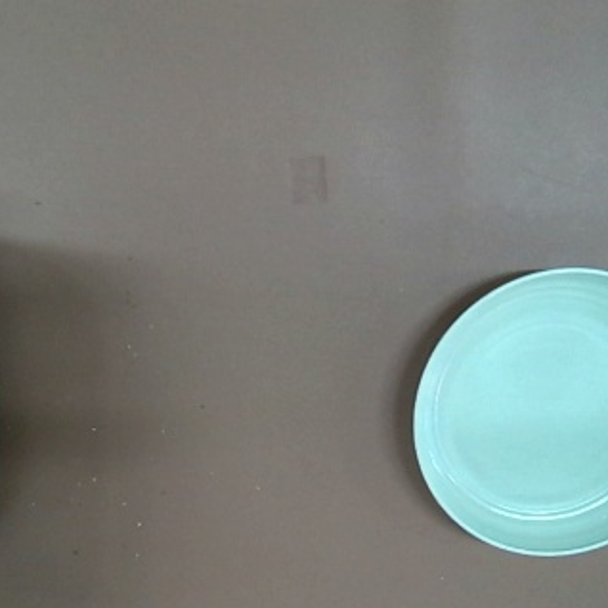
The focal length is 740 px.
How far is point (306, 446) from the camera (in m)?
0.519
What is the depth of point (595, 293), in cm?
48.5
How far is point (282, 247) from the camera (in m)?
0.493
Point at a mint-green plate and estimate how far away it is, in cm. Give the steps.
Pixel: (563, 402)
Endpoints: (562, 270), (562, 553)
Apparent size = 553 − 270 = 283 px
Real size ≈ 19.7 cm
Depth = focal length × real size ÷ apparent size = 740 × 19.7 ÷ 283 = 51.5 cm
